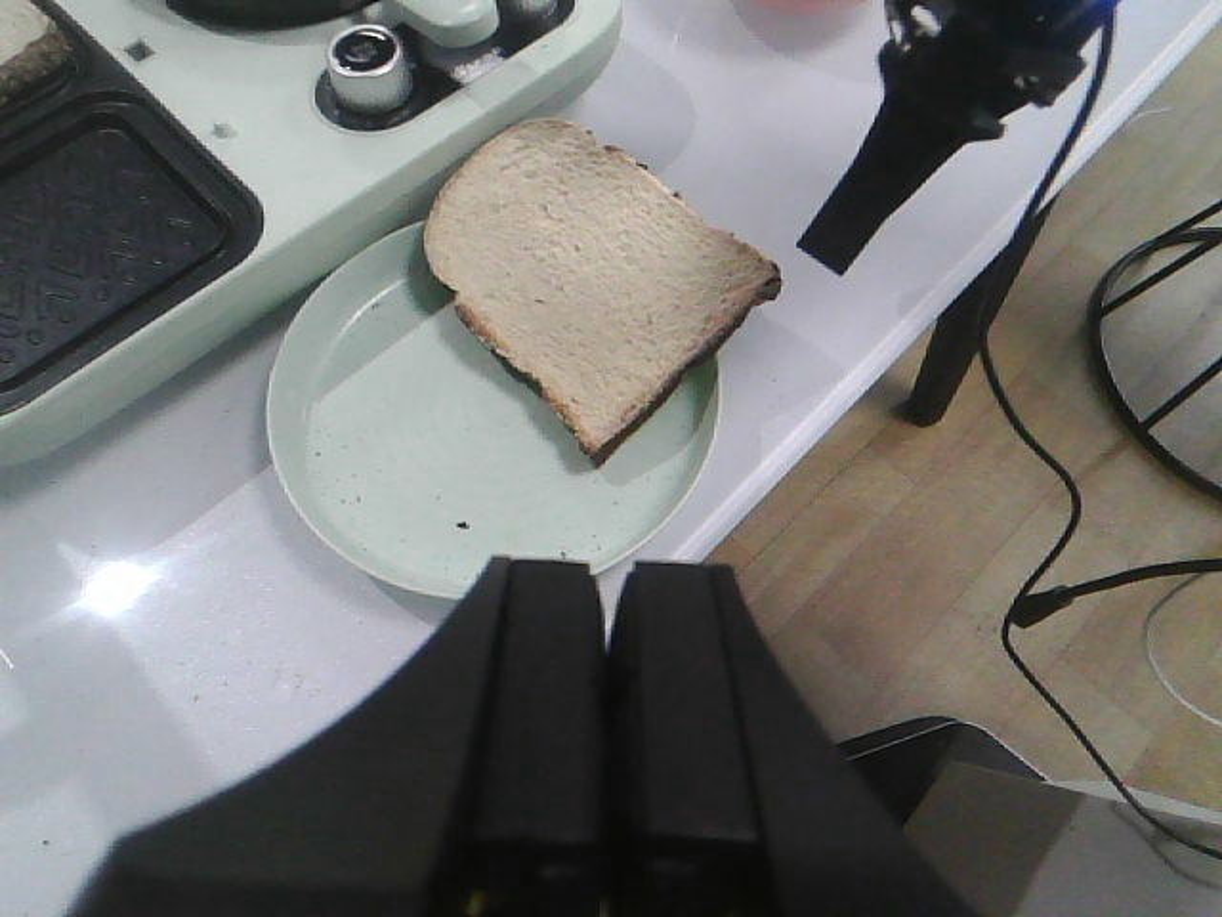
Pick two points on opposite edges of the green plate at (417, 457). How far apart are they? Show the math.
Real size ≈ 17.4 cm
Edges: (282, 349), (662, 523)
Apparent size = √((662 - 282)² + (523 - 349)²) = 418 px
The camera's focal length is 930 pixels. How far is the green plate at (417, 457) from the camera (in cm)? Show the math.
Distance from the camera = focal length · real size / apparent size = 930 · 17.4 / 418 = 38.7 cm
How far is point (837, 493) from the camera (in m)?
1.236
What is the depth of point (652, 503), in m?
0.379
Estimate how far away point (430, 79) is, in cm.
41.0
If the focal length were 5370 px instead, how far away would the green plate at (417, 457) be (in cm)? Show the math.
Distance from the camera = focal length · real size / apparent size = 5370 · 17.4 / 418 = 223.5 cm
